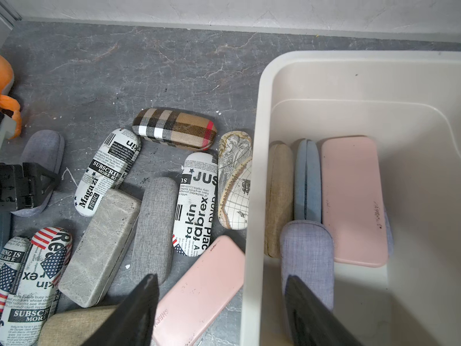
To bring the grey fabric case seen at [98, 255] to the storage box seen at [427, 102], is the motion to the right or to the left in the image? right
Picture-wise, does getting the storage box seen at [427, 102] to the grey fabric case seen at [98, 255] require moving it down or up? down
